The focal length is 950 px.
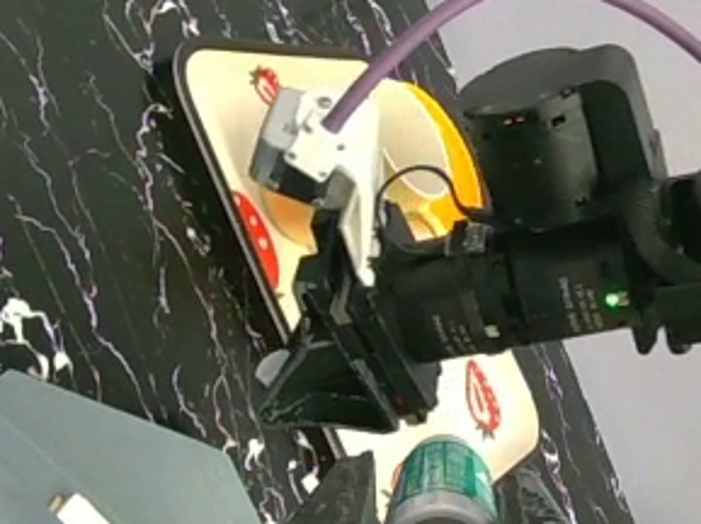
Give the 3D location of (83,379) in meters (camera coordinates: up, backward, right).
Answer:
(-0.058, -0.470, -0.128)

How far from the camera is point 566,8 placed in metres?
0.957

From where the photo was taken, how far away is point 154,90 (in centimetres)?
59.7

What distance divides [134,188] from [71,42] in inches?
3.47

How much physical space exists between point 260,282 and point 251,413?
3.26 inches

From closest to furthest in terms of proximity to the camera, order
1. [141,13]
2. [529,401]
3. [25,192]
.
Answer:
[25,192]
[141,13]
[529,401]

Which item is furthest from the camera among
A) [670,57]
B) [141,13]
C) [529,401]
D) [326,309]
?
[670,57]

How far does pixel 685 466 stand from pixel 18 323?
70.4 cm

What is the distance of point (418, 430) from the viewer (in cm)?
65.1

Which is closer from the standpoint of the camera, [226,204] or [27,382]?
[27,382]

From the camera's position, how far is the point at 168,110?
0.602m

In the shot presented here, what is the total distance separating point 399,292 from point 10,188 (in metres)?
0.203

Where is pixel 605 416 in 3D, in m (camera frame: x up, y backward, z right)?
(-0.160, -0.956, 0.266)

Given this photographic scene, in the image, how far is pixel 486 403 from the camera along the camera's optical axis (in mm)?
743

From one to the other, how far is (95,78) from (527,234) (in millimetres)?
286

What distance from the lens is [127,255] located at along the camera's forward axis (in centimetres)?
52.6

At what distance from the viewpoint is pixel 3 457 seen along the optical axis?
41.6 cm

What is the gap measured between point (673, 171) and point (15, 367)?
2.203 ft

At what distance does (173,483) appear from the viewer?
1.508 feet

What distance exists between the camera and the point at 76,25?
568mm

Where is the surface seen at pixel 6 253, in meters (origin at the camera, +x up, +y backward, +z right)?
(0.003, -0.467, -0.161)

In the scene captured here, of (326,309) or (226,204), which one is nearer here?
(326,309)

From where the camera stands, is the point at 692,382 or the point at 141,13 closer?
the point at 141,13
